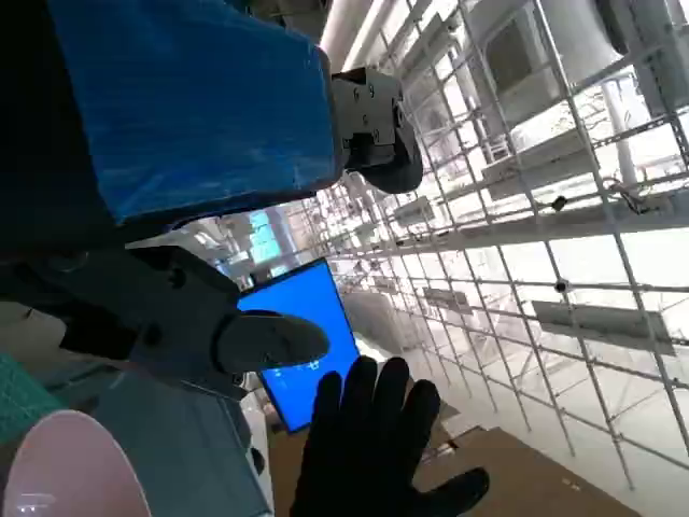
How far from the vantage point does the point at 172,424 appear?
41.51 inches

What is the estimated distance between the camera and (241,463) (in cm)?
106.9

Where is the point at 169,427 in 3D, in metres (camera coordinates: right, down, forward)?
(-0.436, 0.416, 1.053)

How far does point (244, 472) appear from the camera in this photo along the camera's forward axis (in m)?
1.069

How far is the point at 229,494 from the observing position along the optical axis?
3.484 feet

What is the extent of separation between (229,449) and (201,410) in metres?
0.122

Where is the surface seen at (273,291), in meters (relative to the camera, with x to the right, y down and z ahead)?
(-0.238, 0.104, 1.459)

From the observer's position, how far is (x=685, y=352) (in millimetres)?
2592

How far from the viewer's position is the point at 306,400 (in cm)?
155.5

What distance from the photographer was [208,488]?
1.056 m

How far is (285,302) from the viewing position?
4.847 feet

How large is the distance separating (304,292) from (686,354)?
255.3 centimetres

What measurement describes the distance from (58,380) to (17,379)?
91.3 centimetres

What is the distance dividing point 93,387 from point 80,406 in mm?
61

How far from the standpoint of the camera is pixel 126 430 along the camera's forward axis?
3.423ft

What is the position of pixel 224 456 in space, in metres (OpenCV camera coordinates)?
(-0.301, 0.494, 1.065)
